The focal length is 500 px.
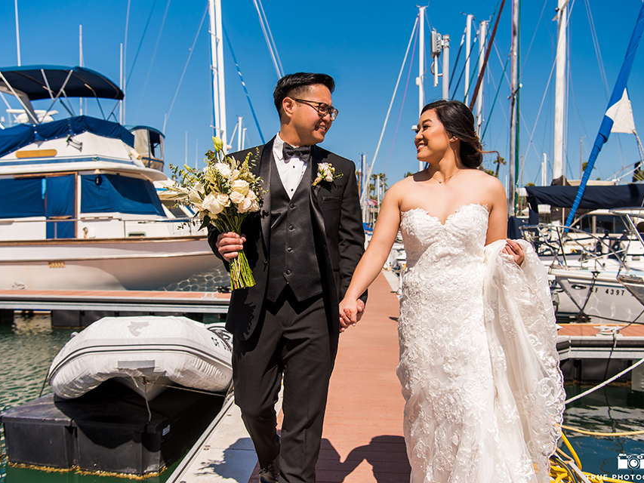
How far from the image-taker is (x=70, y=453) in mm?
4266

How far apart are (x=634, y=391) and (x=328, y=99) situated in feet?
23.3

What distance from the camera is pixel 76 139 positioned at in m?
13.6

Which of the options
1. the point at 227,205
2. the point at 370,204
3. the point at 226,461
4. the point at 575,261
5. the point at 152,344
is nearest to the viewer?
the point at 227,205

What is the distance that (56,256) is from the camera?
12.6 m

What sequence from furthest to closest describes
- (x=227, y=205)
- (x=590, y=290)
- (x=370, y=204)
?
(x=370, y=204)
(x=590, y=290)
(x=227, y=205)

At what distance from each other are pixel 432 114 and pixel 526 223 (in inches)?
573

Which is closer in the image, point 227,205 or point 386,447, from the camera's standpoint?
point 227,205

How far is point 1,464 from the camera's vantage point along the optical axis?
189 inches

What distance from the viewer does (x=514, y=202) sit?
1475 cm

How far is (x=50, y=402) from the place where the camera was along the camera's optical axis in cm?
466

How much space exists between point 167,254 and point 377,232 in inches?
437

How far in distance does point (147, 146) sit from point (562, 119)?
14.6m

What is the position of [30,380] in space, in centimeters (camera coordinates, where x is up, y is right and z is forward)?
(-217, -453, 770)

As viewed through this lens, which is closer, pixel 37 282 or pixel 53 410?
pixel 53 410

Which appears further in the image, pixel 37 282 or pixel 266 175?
pixel 37 282

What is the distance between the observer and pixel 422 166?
55.0 ft

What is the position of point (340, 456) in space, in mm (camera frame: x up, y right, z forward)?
(-1489, 125, 3442)

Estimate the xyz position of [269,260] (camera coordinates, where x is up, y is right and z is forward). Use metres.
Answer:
(-0.09, -0.26, 2.39)

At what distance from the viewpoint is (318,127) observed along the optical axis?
2.53m

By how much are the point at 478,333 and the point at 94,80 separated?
50.0ft

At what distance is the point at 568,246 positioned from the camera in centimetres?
1379

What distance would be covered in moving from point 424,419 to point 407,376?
0.74 feet
